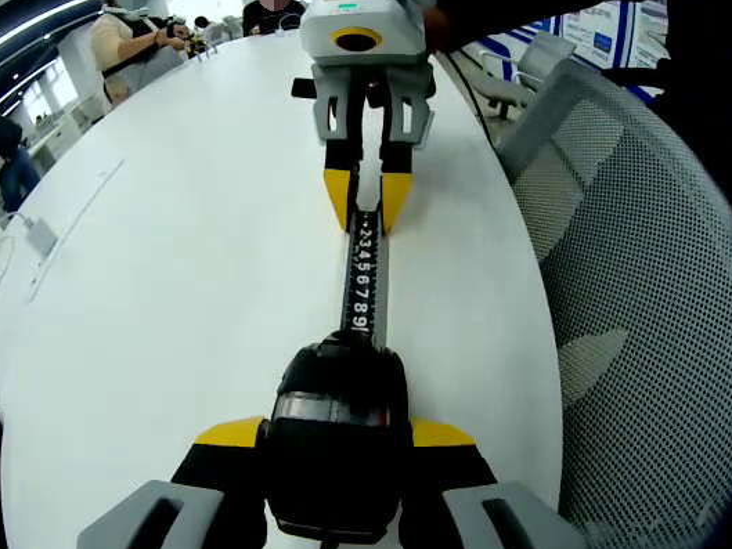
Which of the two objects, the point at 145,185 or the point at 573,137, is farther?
the point at 145,185

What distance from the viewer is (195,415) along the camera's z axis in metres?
0.15

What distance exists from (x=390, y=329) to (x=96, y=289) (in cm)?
29.2

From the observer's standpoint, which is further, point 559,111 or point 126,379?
point 559,111

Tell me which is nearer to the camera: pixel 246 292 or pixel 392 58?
pixel 392 58

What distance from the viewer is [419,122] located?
184mm

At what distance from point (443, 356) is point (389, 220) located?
0.342ft

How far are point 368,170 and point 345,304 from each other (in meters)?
0.15

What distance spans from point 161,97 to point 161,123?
322 mm

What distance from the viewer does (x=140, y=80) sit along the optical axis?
0.84 m

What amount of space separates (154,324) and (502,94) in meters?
1.92

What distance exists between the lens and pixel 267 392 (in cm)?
16.0

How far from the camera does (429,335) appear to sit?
18.2 cm

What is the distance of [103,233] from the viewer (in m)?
0.25

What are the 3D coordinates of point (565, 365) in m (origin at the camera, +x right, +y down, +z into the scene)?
(0.162, 0.071, 0.187)

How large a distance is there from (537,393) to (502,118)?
7.125 ft

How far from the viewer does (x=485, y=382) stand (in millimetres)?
163

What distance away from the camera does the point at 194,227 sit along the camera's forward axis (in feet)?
0.80

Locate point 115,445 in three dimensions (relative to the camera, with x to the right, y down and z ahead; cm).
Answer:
(-18.0, 12.5, 12.5)

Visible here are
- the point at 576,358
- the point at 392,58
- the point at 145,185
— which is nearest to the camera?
the point at 392,58

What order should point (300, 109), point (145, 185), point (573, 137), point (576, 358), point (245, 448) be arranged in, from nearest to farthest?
1. point (245, 448)
2. point (576, 358)
3. point (573, 137)
4. point (145, 185)
5. point (300, 109)

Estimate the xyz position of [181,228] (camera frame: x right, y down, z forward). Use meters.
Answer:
(-0.179, -0.047, 0.244)

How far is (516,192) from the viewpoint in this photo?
0.28m
